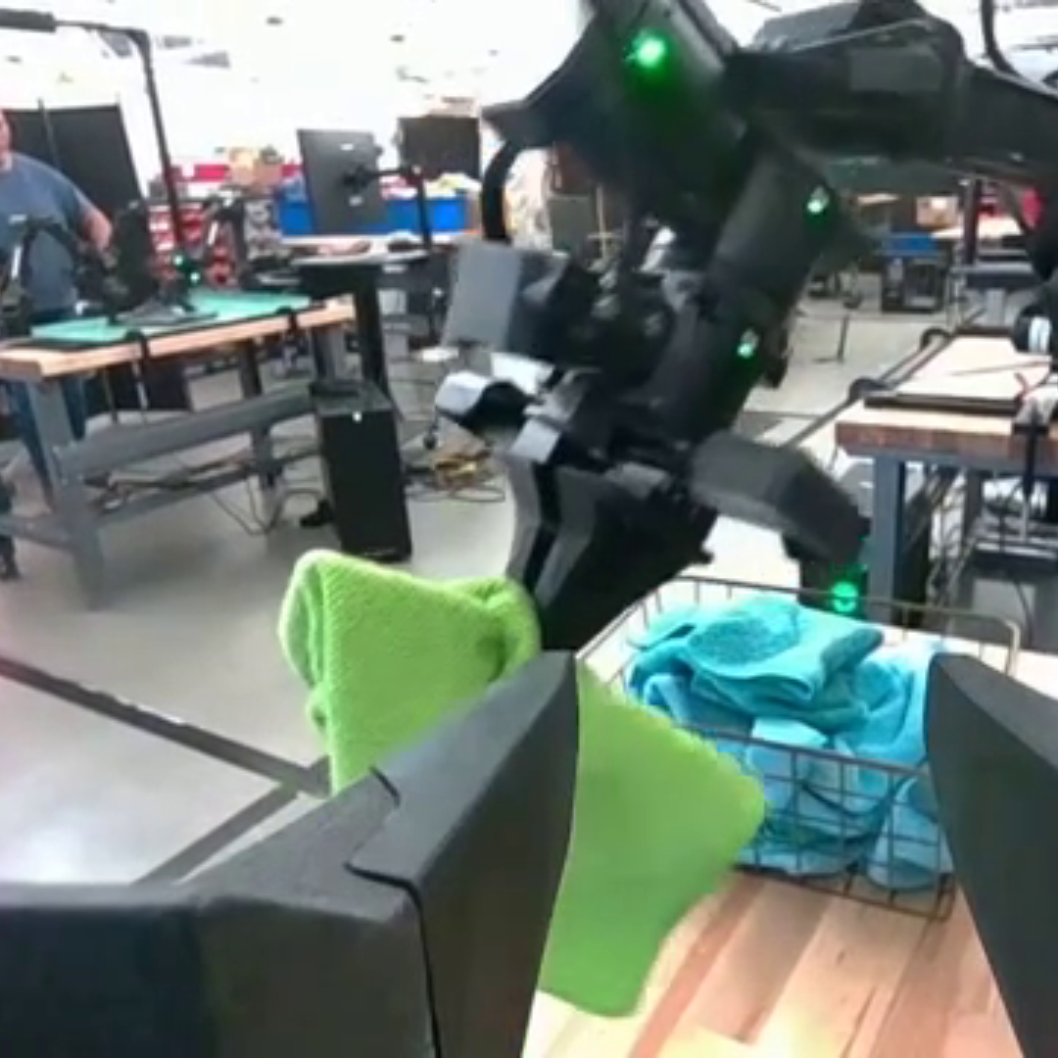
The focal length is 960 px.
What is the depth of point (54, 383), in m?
3.084
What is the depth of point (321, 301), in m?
3.750
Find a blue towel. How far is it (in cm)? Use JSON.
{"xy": [765, 671], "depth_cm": 58.9}
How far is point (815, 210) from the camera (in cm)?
33.3
